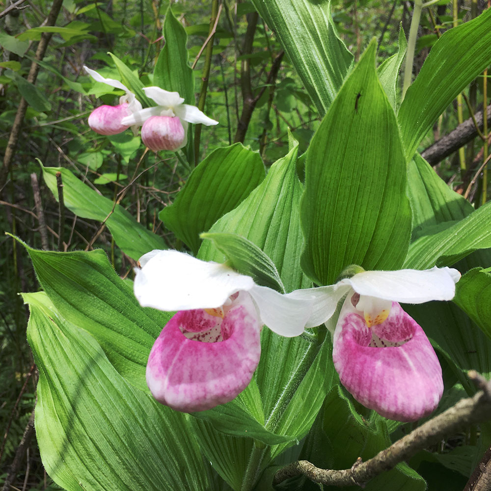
**Question:** Which is the longer object end to end, the pleated green leaf near column 356, row 183 or the white orchid petal near column 184, row 282?
**Answer:** The pleated green leaf

**Question:** What's the 3D distance the thin brown stick near column 61, row 212 to the white orchid petal near column 184, row 282?
**Answer:** 188 millimetres

